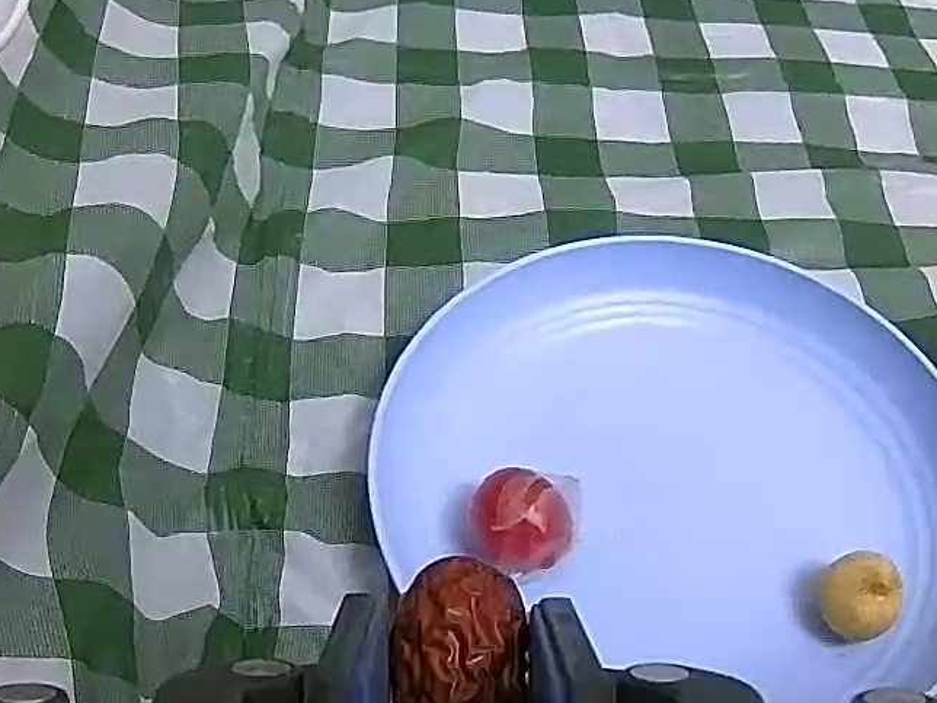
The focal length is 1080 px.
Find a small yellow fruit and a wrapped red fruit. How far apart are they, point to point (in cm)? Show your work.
Small yellow fruit: pixel (860, 593), depth: about 29.7 cm
Wrapped red fruit: pixel (525, 517), depth: about 30.8 cm
Offset across the image: about 10.1 cm
Depth offset = 30.8 - 29.7 = 1.1 cm
Total distance = sqrt(offset across the image^2 + depth offset^2) = sqrt(10.1^2 + 1.1^2) = 10.2 cm
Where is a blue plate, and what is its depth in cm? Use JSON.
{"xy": [787, 320], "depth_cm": 37.7}
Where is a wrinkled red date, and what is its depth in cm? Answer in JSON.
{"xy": [456, 680], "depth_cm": 13.1}
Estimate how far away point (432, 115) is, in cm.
46.0
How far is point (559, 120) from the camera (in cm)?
46.4
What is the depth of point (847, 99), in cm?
48.4
